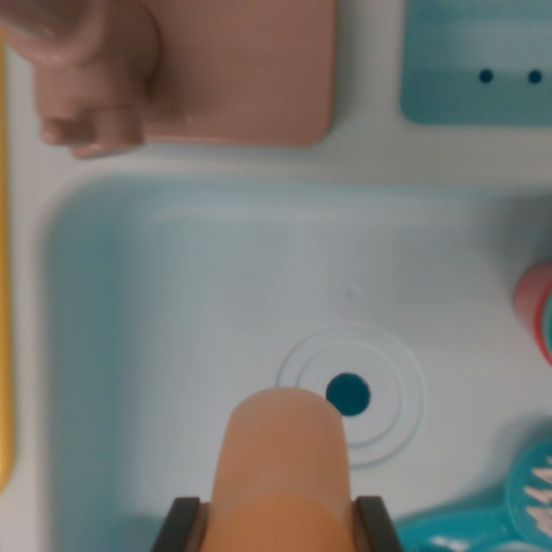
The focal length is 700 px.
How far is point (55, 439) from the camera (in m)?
0.238
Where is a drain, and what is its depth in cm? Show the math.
Location: (359, 367)
Endpoints: (314, 335), (410, 441)
Size in the image = √((410 - 314)² + (441 - 335)²) = 143 px
Actual size ≈ 5.7 cm
Depth = focal length · actual size / size in the image = 700 · 5.7 / 143 = 27.9 cm
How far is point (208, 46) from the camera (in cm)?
19.0
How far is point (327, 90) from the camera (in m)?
0.193
